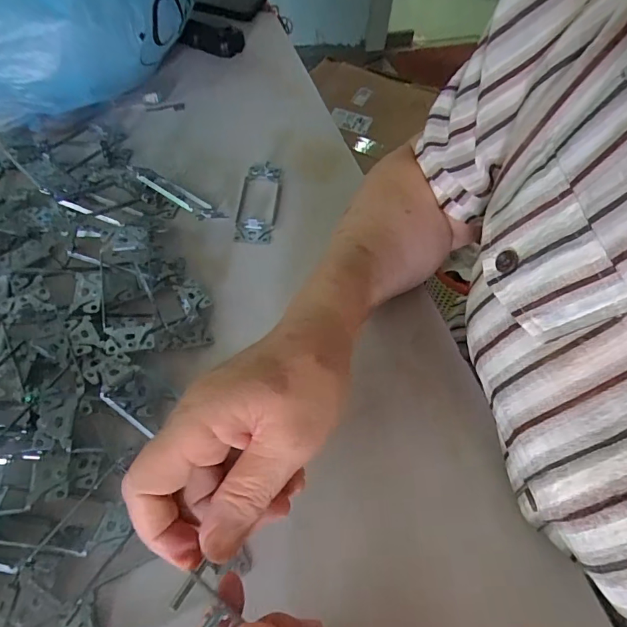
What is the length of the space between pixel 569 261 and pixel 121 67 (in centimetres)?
47.2

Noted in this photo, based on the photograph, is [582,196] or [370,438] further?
[370,438]

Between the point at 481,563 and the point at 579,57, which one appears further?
the point at 481,563

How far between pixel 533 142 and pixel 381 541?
257 millimetres

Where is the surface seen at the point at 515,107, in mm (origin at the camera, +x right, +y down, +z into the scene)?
(123, -125, 271)

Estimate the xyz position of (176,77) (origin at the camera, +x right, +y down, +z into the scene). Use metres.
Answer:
(-0.163, -0.281, 0.531)

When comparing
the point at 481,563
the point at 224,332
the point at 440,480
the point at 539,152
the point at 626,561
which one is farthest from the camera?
the point at 224,332

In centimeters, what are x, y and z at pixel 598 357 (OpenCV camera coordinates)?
(13.9, 2.2, 21.8)

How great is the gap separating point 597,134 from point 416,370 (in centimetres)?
19.8

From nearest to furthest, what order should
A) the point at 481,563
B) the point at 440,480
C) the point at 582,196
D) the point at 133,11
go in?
the point at 582,196 < the point at 481,563 < the point at 440,480 < the point at 133,11

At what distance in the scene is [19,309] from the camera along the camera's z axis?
319 millimetres

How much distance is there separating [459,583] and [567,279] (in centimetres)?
19.3

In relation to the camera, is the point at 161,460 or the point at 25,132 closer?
the point at 161,460

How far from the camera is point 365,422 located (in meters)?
0.327

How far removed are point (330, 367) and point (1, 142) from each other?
418 millimetres

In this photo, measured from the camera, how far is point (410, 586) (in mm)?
273

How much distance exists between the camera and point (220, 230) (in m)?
0.412

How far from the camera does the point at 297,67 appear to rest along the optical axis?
0.572 meters

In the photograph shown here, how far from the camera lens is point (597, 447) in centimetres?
21.0

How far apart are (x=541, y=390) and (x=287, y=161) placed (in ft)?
1.173

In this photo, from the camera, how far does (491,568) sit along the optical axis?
0.913 ft

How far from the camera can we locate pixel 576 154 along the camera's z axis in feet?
0.728

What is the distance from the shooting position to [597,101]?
0.214 meters
